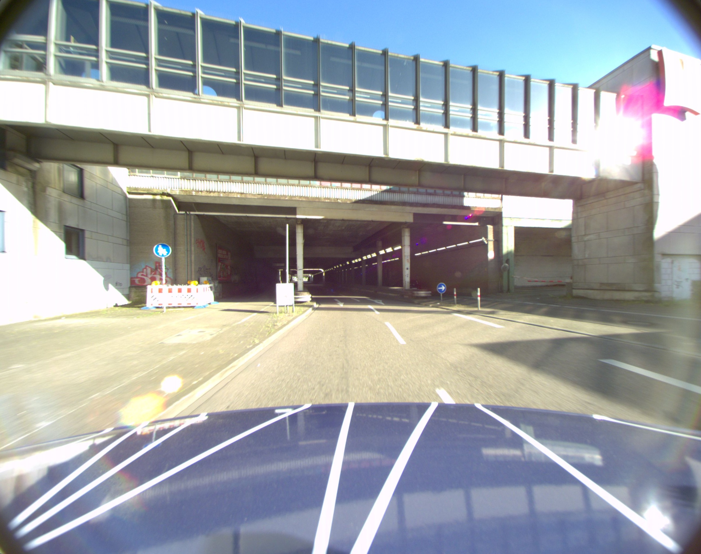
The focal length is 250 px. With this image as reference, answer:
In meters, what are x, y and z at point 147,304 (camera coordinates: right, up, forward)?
(-9.42, -1.12, 11.35)

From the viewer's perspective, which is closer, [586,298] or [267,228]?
[586,298]

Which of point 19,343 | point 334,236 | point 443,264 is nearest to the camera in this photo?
point 19,343

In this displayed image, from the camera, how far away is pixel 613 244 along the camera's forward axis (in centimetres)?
1214

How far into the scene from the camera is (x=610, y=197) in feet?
39.7

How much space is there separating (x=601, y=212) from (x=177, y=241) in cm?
2283

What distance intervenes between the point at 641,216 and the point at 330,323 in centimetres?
1471

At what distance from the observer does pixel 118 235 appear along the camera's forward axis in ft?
41.5

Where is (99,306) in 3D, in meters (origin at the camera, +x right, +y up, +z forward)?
(-11.65, -1.22, 11.34)

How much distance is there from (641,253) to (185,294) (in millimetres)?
21122

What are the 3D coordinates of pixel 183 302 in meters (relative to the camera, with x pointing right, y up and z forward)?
(-9.21, -1.21, 13.46)

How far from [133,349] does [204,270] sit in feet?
38.1

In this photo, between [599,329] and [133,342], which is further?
[599,329]

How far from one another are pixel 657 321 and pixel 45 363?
16.2m

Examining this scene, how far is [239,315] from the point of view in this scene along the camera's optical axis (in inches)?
410

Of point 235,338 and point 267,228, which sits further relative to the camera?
point 267,228

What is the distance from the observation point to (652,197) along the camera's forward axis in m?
10.8

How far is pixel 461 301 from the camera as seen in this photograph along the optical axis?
16.1 metres

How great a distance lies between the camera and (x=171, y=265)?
45.4 feet

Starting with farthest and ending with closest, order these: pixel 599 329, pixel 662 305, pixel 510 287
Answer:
pixel 510 287 → pixel 662 305 → pixel 599 329

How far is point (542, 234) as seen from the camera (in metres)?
26.9

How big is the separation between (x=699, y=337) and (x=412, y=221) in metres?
13.4

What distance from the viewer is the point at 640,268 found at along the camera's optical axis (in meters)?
11.2
